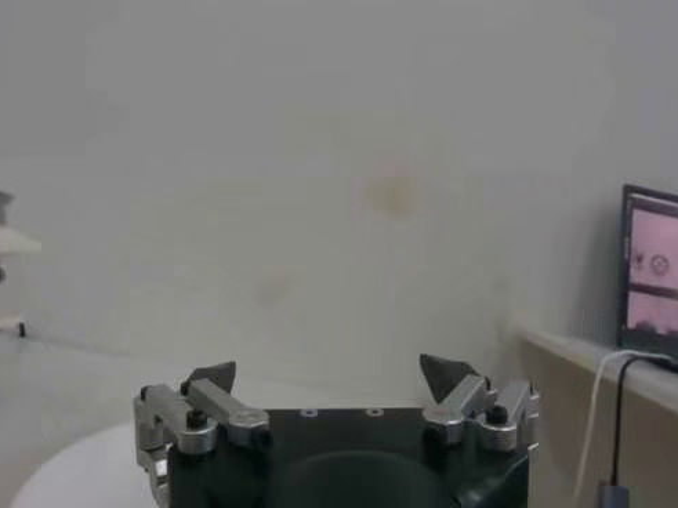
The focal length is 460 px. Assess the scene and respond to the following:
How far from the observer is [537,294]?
75.8 cm

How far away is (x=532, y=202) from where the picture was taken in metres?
0.748

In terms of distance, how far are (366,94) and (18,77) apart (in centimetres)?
51.4

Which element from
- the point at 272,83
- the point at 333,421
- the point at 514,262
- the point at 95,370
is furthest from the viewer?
the point at 514,262

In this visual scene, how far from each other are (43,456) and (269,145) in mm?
479

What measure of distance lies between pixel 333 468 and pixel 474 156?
26.38 inches

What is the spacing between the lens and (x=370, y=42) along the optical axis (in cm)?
69.5

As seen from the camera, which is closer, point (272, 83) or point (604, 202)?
point (272, 83)

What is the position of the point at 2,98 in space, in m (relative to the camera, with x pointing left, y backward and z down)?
(0.493, -0.634, -0.228)

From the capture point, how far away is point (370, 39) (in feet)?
2.278

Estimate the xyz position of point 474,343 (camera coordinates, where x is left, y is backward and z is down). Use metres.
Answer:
(-0.217, -0.745, 0.144)

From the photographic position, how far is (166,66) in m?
0.654

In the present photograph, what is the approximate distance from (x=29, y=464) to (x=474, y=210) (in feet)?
2.136

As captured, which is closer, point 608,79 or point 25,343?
point 25,343

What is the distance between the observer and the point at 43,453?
38.6cm

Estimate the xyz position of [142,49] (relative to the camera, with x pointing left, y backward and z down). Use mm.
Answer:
(287, -649, -299)

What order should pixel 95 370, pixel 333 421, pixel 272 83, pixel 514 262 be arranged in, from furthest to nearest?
pixel 514 262, pixel 272 83, pixel 95 370, pixel 333 421

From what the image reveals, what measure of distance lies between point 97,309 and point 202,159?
27.3 cm

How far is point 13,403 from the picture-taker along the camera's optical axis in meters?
0.455

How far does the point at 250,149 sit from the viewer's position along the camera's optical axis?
26.54 inches

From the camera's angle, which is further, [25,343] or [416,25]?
[416,25]

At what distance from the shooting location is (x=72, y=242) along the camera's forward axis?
2.111 feet

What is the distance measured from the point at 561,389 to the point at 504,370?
0.291 feet
